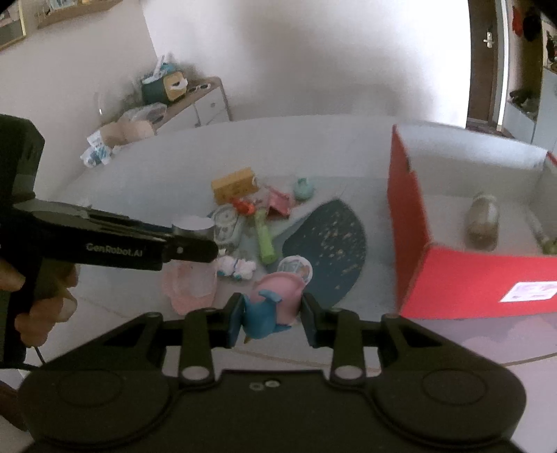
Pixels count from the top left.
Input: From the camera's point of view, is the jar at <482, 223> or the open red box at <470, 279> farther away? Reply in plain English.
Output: Of the open red box at <470, 279> and the jar at <482, 223>, the more distant from the viewpoint is the jar.
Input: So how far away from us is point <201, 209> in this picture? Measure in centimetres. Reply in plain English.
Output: The estimated depth of point <201, 209> from the camera is 40.0 cm.
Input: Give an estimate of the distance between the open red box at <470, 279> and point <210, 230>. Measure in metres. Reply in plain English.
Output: The segment joining the open red box at <470, 279> and point <210, 230> has a length of 0.214 m.
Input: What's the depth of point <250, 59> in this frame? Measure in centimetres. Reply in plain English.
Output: The z-distance from the camera to point <250, 59> is 102.5 cm.
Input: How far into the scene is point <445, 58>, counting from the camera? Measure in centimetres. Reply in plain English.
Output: The camera is separated from point <445, 58> by 75.3 cm.
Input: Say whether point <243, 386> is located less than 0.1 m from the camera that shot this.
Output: yep
